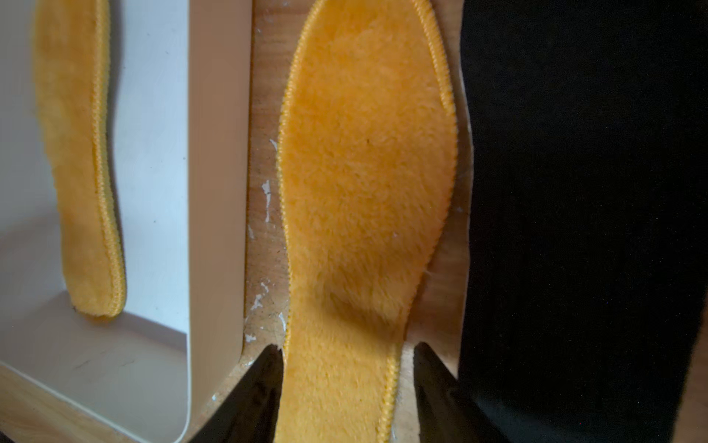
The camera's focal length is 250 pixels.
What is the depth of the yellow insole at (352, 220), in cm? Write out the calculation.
Physical span ≈ 7.5 cm
Edges: (282, 220), (445, 222)
Apparent span = √((445 − 282)² + (222 − 220)²) = 163 px
Depth = focal length × physical span ÷ apparent span = 250 × 7.5 ÷ 163 = 11.5 cm
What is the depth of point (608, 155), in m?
0.08
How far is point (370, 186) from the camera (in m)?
0.11
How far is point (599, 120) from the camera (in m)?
0.08
